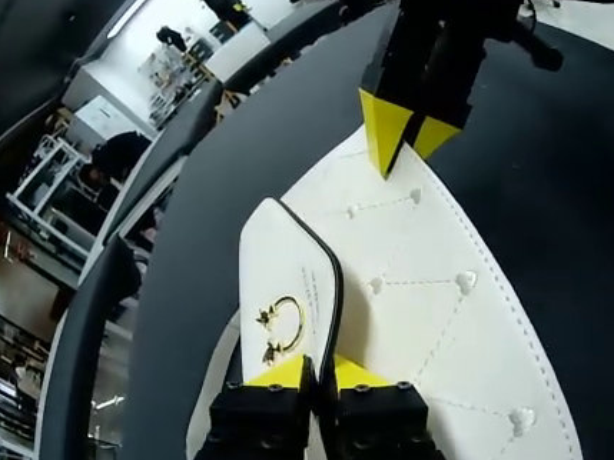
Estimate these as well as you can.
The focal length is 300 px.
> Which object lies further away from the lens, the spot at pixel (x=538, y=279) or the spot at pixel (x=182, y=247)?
the spot at pixel (x=182, y=247)
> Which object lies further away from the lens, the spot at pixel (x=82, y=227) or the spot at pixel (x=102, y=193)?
the spot at pixel (x=102, y=193)
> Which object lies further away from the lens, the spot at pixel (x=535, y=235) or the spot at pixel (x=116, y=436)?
the spot at pixel (x=116, y=436)
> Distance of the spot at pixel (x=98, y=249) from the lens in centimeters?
around 136 cm
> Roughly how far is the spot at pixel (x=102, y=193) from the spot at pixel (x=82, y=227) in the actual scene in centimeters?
around 93 cm
